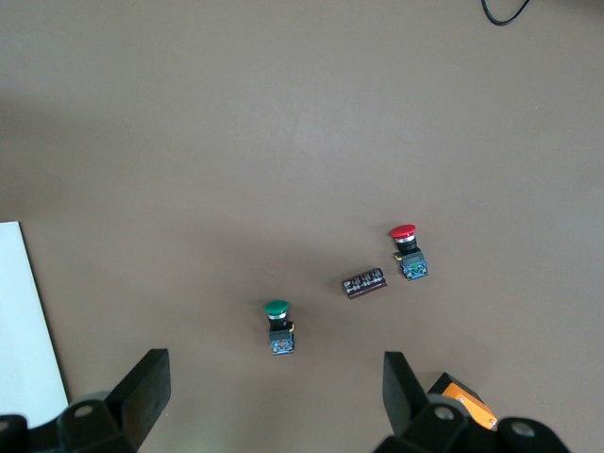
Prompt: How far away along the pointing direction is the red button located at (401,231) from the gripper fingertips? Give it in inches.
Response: 14.9 inches

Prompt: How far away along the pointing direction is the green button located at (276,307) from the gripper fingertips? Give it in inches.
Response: 15.2 inches

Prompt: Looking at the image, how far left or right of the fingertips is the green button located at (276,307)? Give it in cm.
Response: left 2.9 centimeters

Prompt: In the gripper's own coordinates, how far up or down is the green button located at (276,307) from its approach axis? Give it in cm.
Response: down 10.7 centimeters

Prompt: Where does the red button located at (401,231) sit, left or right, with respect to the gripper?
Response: right

